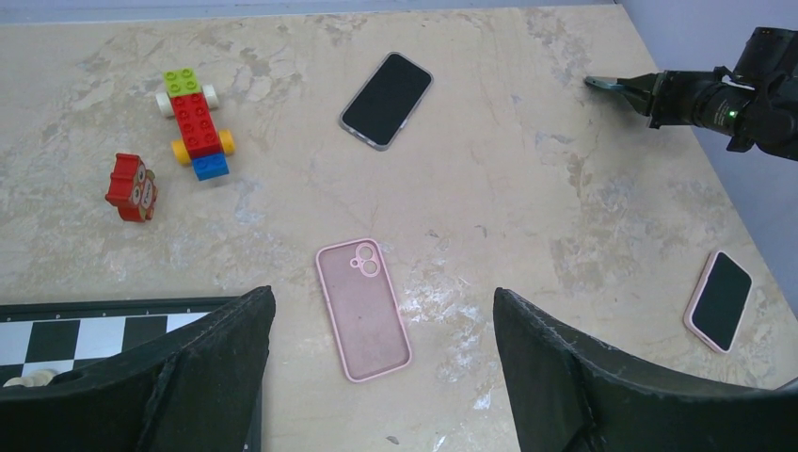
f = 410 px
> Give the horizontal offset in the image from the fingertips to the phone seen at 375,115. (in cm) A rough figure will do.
It's 3 cm left.
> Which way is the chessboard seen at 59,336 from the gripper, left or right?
My answer: left.
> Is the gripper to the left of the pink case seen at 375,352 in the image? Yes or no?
no
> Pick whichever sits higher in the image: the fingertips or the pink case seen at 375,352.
In the image, the fingertips appear higher than the pink case seen at 375,352.
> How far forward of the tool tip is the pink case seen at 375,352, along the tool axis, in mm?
About 114 mm.
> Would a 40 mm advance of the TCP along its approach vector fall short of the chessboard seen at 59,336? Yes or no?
yes
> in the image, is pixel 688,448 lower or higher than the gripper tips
Pixel 688,448 is lower in the image.
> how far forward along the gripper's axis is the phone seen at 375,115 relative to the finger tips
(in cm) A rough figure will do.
The phone seen at 375,115: 39 cm.
